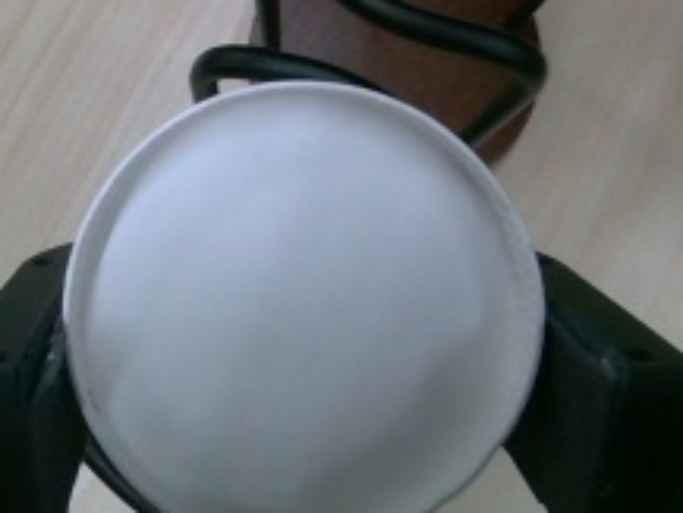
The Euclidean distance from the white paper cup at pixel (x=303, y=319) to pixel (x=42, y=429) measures 32 millimeters.
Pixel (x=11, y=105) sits 249 millimeters from the camera.
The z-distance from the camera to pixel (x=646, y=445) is 78 millimeters.
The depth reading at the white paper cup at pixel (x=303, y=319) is 83 millimeters.
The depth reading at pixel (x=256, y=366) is 82 millimeters.
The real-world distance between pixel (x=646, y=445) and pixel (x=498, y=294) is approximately 22 millimeters.
